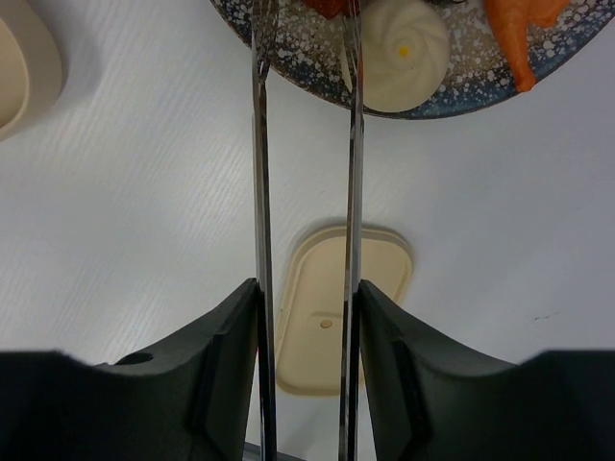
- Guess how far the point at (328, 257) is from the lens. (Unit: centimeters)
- 29.1 cm
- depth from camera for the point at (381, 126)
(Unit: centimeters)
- 25.4 cm
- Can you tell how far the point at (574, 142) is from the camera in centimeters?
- 27.2 cm
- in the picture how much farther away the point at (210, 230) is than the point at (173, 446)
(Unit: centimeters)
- 21.7 cm
